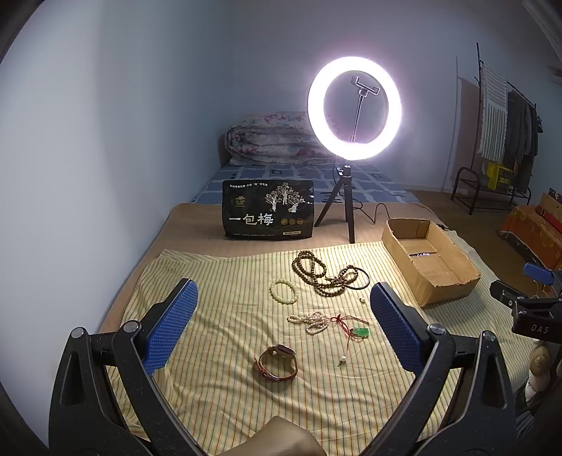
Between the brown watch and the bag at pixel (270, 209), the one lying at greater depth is the bag.
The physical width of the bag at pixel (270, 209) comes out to 15.3 centimeters.
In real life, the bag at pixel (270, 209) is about 23.2 centimeters long.
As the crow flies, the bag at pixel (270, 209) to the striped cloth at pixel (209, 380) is 40.6 centimeters.
